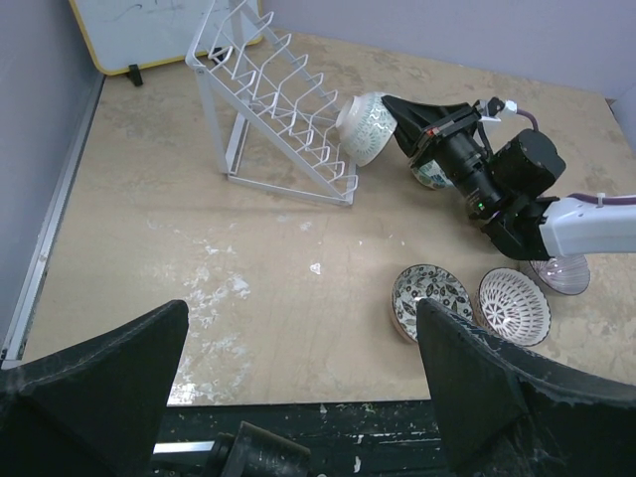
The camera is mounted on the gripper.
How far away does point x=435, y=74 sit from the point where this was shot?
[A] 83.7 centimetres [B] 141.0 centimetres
A
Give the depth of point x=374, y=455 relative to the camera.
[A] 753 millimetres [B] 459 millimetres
B
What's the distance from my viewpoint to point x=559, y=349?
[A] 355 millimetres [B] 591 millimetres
B
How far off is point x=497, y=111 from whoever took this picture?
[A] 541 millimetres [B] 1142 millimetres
A
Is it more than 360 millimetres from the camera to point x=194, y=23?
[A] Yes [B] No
A
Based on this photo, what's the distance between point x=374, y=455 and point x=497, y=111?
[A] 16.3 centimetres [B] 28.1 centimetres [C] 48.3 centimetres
C
